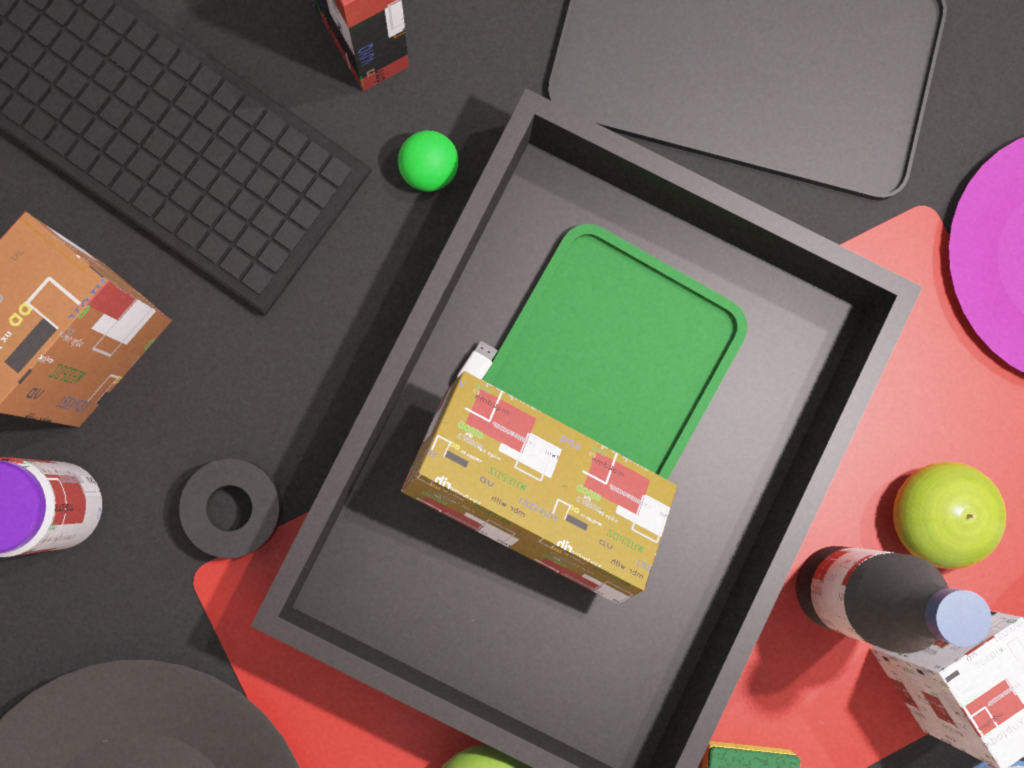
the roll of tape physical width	7.1 cm.
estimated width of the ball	4.1 cm.
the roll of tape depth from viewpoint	88.6 cm.
